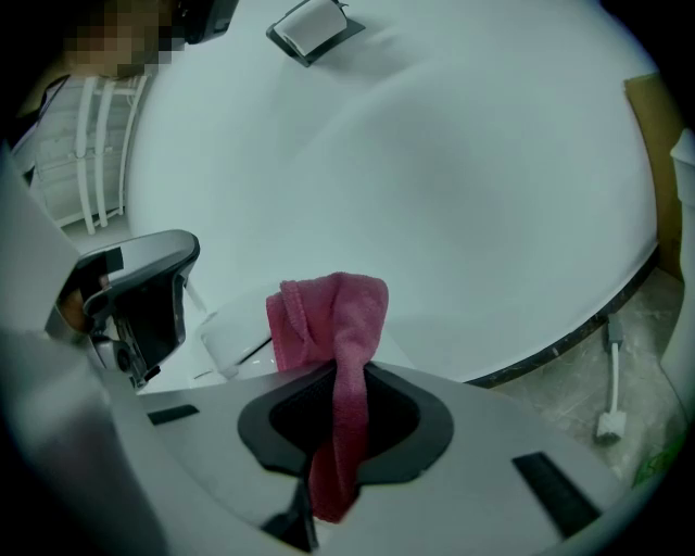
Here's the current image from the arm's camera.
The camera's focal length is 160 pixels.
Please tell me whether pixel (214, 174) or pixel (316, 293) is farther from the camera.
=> Pixel (214, 174).
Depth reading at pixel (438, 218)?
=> 10.5 inches.
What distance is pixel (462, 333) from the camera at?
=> 13.5 inches.
